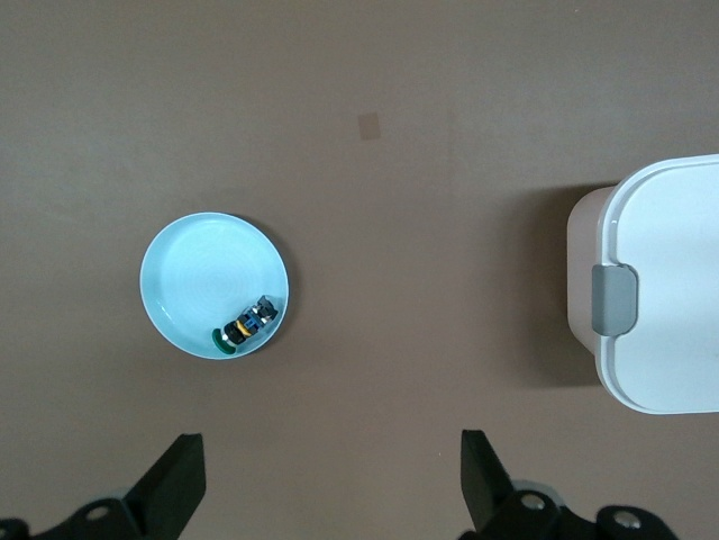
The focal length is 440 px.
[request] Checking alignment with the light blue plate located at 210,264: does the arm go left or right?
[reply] Left.
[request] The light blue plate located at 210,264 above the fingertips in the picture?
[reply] Yes.
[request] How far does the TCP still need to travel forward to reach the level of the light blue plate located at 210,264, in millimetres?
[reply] Roughly 387 millimetres.
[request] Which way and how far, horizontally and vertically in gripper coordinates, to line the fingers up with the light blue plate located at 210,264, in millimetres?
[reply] 182 millimetres left / 41 millimetres up.
